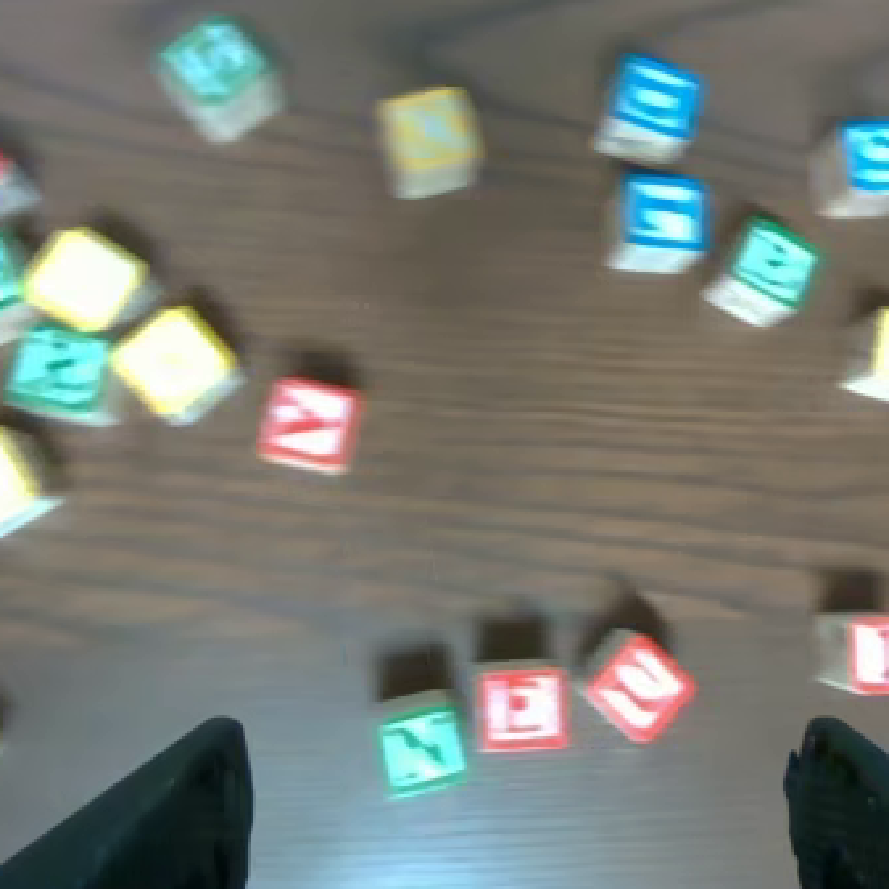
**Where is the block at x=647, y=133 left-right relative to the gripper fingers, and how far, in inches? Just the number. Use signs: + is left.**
-2.1

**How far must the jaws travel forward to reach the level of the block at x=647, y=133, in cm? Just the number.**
30.3

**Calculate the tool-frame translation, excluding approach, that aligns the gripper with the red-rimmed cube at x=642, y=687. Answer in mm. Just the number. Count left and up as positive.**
-49, -147

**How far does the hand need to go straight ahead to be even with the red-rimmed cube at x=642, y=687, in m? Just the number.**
0.185

